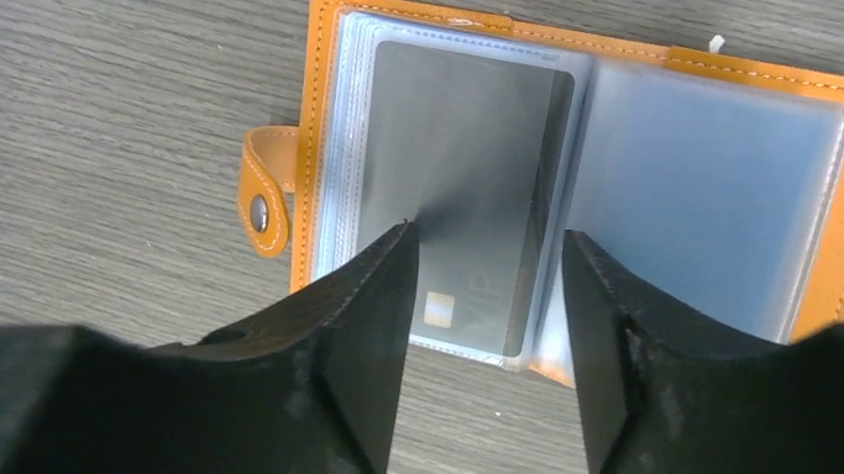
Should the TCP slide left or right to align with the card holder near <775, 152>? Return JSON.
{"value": "right"}
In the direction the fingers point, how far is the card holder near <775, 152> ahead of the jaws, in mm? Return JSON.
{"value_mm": 12}
